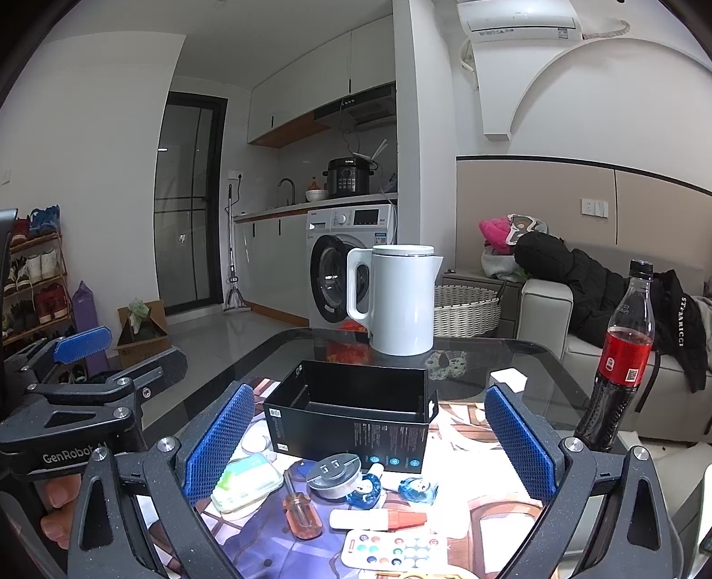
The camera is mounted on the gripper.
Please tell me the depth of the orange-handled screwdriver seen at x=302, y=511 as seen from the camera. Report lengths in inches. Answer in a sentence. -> In camera coordinates, the orange-handled screwdriver seen at x=302, y=511 has a depth of 7.2 inches.
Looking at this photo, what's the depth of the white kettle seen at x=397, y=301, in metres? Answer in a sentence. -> Along the camera's viewing axis, the white kettle seen at x=397, y=301 is 0.562 metres out.
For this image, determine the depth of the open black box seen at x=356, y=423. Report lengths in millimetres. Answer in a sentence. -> The distance between the lens and the open black box seen at x=356, y=423 is 252 millimetres.
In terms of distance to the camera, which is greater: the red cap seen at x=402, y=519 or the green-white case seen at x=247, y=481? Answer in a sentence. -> As for the red cap seen at x=402, y=519 and the green-white case seen at x=247, y=481, the farther away is the green-white case.
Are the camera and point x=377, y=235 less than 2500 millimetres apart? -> yes
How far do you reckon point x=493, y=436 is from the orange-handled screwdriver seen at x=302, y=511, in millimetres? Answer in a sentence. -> The distance separating point x=493, y=436 and the orange-handled screwdriver seen at x=302, y=511 is roughly 255 millimetres.
